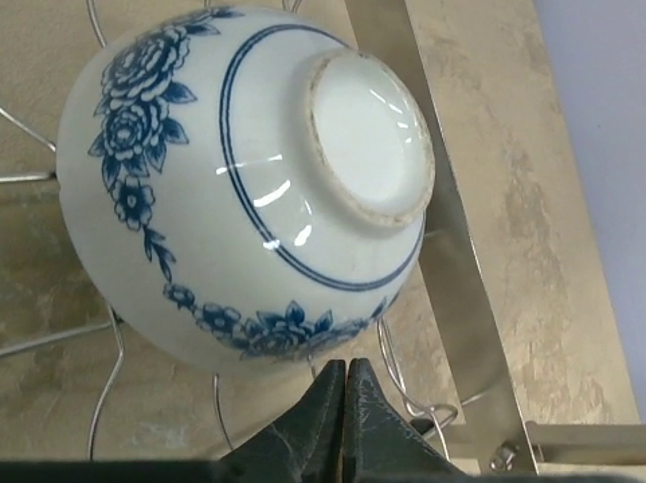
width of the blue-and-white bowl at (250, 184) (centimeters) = 10
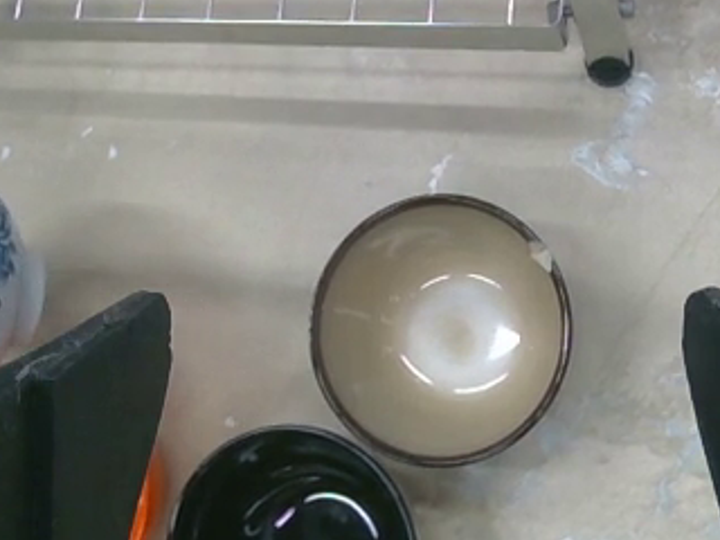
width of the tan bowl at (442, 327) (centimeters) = 11
